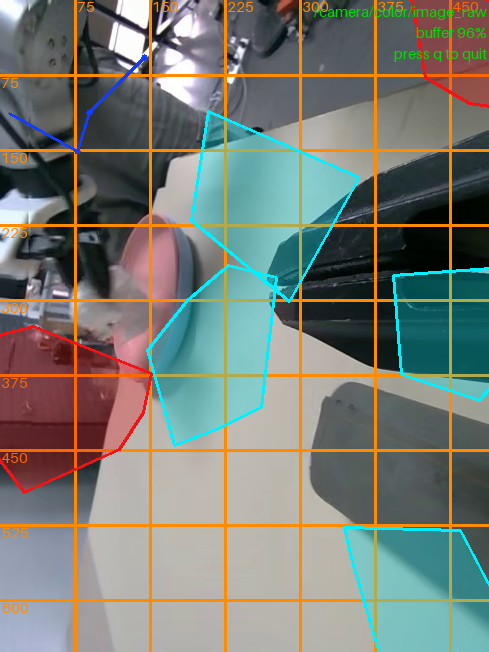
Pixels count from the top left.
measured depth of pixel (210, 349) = 364 mm
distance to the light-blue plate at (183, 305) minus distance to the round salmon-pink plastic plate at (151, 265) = -119 mm
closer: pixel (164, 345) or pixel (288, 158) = Pixel (288, 158)
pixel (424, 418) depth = 168 mm
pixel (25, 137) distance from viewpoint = 303 mm
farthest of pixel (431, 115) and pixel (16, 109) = Pixel (16, 109)
